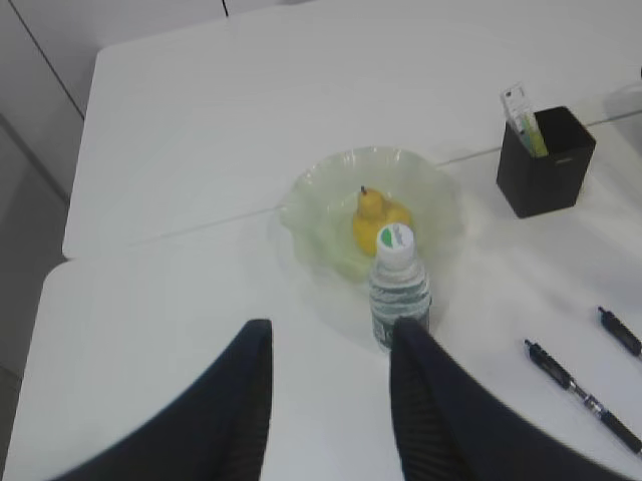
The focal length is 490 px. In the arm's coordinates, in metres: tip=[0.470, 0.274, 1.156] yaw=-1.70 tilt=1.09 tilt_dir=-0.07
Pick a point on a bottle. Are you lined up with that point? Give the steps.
Bottle: pixel (399, 288)
Spot straight below the gripper: below the image
Gap right in the image: about 0.035 m
Gap up in the image: about 0.189 m
Image right, in the arm's axes = (cos(yaw), sin(yaw)) = (cos(-1.70), sin(-1.70)) = (-0.129, -0.992)
Image up, in the arm's axes = (-sin(yaw), cos(yaw)) = (0.992, -0.129)
Move = gap right * image right + gap up * image up = 0.035 * (-0.129, -0.992) + 0.189 * (0.992, -0.129) = (0.183, -0.059) m
New position = tip + move = (0.470, 0.274) + (0.183, -0.059) = (0.653, 0.215) m
Length of the move = sqrt(0.183^2 + (-0.059)^2) = 0.192 m
Lined up (within 0.02 m)? 0.192 >= 0.02, so no
